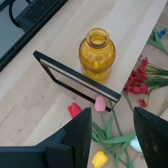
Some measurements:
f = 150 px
Q1. distance gripper fingertips→the pink tulip at <101, 102> (mm)? Tell me briefly.
A1. Looks like 331 millimetres.

Q2. Could you estimate how far the red tulip at <74, 110> is from the fingertips of the gripper (mm)? Answer in a sentence.
A2. Distance is 329 millimetres.

